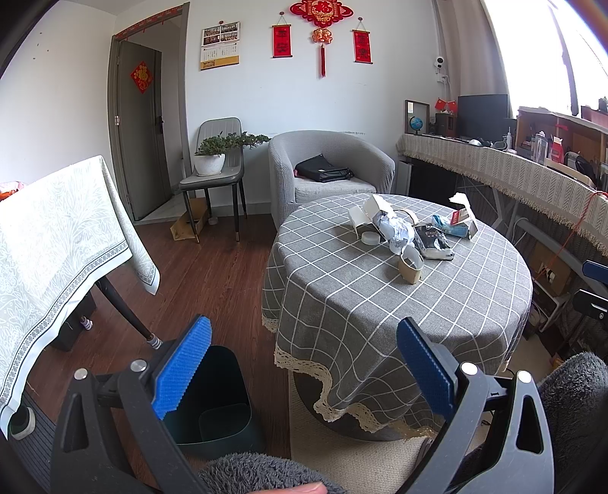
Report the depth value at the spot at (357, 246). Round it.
35 cm.

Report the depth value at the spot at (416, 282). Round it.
27 cm.

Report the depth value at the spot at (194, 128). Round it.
153 cm.

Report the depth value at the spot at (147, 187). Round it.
214 cm.

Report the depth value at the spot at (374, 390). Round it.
26 cm.

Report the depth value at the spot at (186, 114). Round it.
147 cm.

